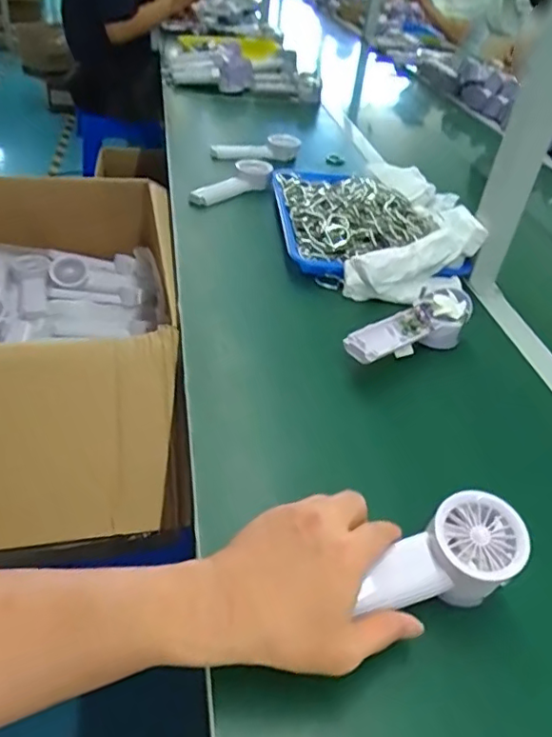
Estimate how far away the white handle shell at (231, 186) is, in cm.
95.2
